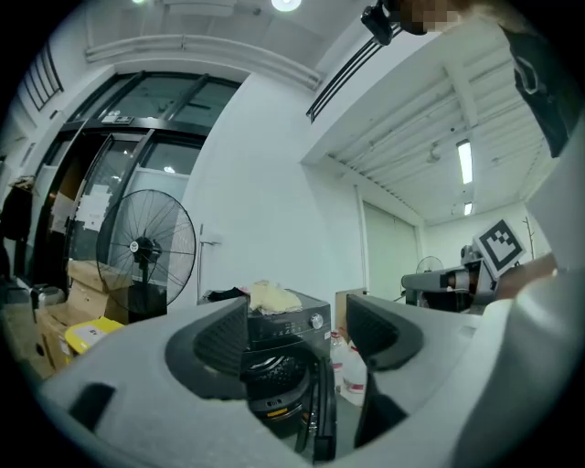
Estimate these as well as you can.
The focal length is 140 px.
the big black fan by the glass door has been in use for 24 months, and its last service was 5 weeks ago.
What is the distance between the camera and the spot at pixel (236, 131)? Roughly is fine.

135cm

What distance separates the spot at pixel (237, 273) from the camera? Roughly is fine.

112cm

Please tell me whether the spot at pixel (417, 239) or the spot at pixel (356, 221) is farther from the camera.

The spot at pixel (417, 239)

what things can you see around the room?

big fan, cardboard boxes, cloth, black appliance, white bottles

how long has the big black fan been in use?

it's been in use for 24 months.

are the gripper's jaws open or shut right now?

the gripper is open, with a clear gap between its two jaws.

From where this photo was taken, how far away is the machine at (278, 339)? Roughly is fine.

45cm

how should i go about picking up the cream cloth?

pinch a raised fold of it gently and lift straight up so it doesn't snag on what's underneath.

